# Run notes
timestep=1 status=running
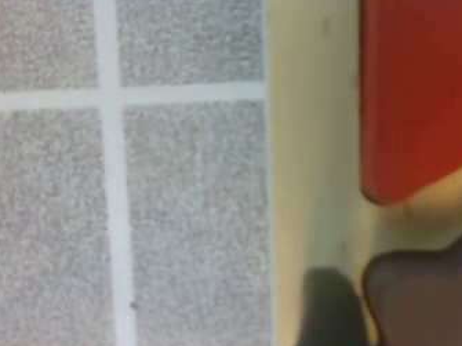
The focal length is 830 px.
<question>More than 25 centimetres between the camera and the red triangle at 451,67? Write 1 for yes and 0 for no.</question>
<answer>0</answer>
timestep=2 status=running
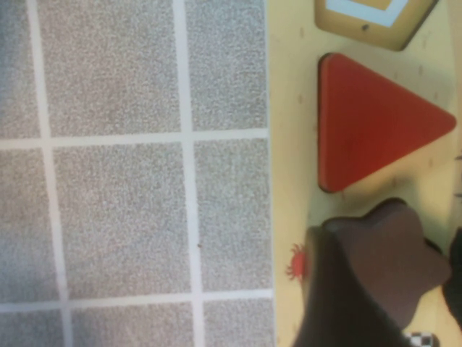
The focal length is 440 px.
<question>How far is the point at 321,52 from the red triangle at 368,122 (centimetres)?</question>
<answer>2.2 centimetres</answer>
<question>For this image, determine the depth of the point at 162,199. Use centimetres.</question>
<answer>12.5 centimetres</answer>
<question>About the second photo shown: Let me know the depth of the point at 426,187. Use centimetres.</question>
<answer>12.1 centimetres</answer>
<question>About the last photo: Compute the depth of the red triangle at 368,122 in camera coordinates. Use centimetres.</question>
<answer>11.3 centimetres</answer>
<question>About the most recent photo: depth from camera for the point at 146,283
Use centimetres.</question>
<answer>12.9 centimetres</answer>
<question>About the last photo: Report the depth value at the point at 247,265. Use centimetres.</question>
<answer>12.9 centimetres</answer>
